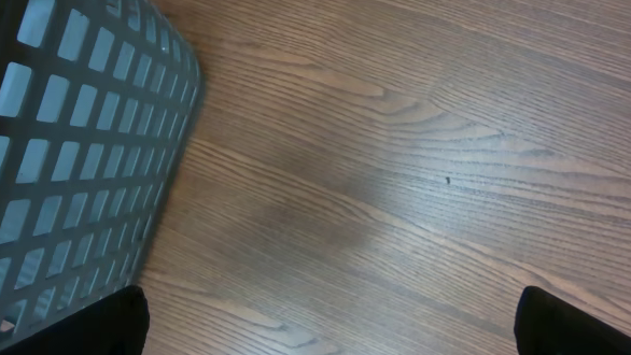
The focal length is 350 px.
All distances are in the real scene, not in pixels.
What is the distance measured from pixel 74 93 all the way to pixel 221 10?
241 millimetres

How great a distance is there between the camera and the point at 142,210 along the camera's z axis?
363mm

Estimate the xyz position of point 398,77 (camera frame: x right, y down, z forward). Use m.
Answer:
(0.090, -0.107, 0.377)

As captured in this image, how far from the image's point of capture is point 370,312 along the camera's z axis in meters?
0.382

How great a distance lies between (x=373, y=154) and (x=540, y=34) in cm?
21.2

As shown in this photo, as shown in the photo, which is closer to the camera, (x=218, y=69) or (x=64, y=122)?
(x=64, y=122)

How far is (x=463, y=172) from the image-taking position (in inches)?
14.45

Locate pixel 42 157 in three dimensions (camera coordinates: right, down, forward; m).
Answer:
(-0.160, -0.012, 0.208)

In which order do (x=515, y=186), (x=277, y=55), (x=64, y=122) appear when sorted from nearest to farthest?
1. (x=64, y=122)
2. (x=515, y=186)
3. (x=277, y=55)

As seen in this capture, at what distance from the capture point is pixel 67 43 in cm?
19.5

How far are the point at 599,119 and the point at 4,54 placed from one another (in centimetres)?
47.1

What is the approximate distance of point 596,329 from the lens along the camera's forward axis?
6.3 centimetres

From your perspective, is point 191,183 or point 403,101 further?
point 191,183

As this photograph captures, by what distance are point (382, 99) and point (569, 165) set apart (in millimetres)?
205

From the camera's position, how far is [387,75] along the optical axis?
0.378m

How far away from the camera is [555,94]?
1.161 ft

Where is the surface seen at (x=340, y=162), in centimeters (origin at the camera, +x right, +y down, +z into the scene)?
(2.8, -1.6, 38.6)

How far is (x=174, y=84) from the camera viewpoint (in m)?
0.324

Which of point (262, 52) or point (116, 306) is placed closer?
point (116, 306)

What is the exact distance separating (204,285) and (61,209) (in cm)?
20.4

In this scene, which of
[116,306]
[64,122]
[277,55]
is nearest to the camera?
[116,306]

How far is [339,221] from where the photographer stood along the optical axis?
386mm

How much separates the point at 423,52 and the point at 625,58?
0.659 feet
